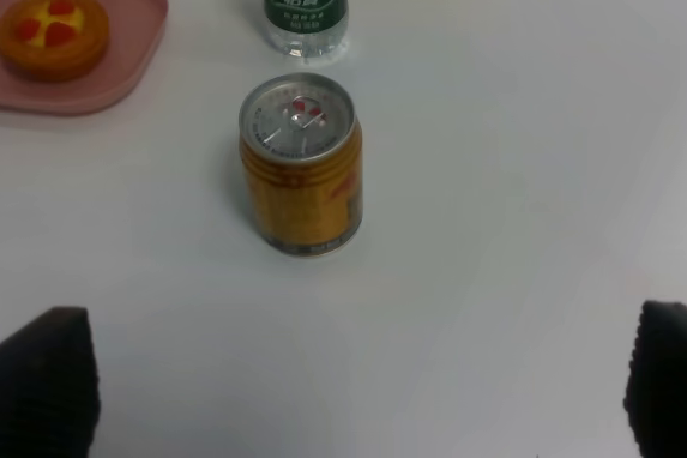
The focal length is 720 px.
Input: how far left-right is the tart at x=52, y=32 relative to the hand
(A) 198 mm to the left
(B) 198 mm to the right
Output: A
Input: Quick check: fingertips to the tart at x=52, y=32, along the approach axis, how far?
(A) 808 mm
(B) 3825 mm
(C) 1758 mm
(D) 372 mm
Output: D
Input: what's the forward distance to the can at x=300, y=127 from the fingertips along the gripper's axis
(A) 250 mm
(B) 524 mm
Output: A
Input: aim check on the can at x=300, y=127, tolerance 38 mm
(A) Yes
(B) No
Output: B
